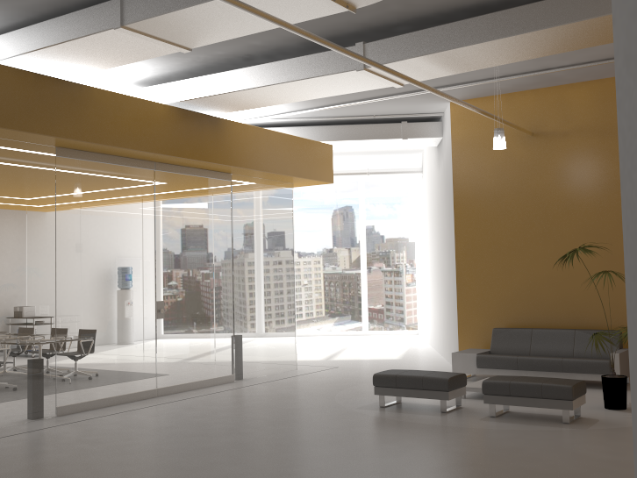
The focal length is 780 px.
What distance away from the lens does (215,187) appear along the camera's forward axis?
39.4ft

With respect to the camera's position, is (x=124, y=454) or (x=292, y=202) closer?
(x=124, y=454)

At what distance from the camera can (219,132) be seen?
1136 centimetres

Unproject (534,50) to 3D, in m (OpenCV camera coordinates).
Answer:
(2.38, -2.08, 8.63)

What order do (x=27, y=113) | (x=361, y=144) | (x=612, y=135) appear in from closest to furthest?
(x=27, y=113), (x=612, y=135), (x=361, y=144)

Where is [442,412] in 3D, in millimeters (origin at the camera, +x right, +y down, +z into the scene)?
(1447, 2028, 9176)

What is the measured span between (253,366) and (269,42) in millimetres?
5458

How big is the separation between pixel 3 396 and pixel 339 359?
767cm

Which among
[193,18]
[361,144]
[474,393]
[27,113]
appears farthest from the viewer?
[361,144]

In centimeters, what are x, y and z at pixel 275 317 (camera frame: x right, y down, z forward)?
(-72, 132, 1319)

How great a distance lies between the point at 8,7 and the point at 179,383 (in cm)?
563

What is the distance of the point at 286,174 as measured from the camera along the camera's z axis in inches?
503

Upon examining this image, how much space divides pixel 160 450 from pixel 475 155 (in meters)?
7.63

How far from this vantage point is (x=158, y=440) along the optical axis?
25.7 feet

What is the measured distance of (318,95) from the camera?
33.8 feet

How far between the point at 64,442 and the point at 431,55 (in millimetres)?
5647

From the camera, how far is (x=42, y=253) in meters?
9.23

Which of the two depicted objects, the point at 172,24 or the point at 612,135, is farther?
the point at 612,135

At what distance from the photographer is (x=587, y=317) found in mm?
11855

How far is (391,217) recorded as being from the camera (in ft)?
69.4

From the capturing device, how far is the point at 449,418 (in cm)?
879

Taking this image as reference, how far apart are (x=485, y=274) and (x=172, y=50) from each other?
6.65 metres

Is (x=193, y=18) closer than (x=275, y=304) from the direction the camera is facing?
Yes
